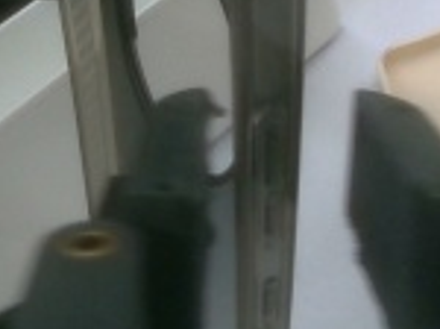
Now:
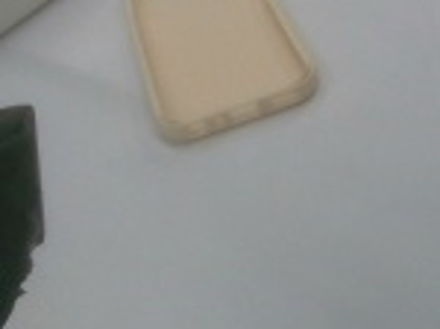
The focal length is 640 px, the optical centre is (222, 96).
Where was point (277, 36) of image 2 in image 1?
out of view
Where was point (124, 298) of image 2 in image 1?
out of view
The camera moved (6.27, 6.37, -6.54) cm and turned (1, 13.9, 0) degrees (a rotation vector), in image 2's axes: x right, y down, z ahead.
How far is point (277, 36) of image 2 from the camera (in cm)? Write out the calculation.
In image 1: out of view, so can't triangulate
Depth by eye ≈ 34.9 cm
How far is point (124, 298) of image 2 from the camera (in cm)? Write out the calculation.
In image 1: out of view, so can't triangulate
Depth by eye ≈ 24.9 cm
